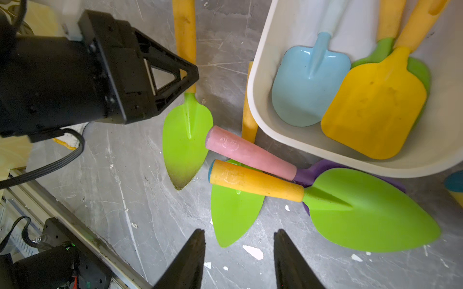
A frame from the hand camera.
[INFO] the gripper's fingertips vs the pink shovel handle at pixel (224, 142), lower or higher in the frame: lower
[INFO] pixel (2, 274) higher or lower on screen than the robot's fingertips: lower
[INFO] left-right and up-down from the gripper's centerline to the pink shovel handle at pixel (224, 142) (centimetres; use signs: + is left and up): (1.1, 1.5)
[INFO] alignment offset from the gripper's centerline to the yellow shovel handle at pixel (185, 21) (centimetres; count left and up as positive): (5.6, 12.2)
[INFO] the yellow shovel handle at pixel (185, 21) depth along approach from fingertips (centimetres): 15.6
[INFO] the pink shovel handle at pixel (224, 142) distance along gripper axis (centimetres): 8.9
